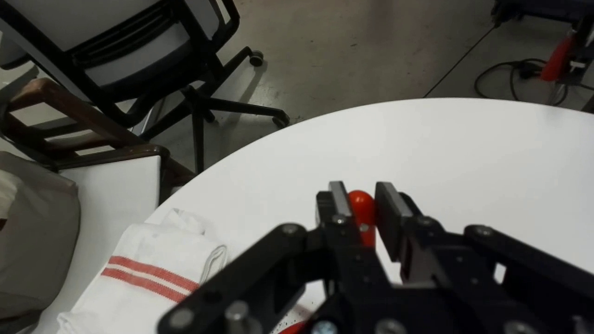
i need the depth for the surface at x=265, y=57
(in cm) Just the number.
163.5
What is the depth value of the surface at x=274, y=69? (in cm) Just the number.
158.2
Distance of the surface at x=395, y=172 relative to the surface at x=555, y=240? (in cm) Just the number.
16.6
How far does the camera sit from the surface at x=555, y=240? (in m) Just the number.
0.329
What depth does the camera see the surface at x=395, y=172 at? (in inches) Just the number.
15.9
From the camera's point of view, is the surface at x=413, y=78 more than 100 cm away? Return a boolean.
True
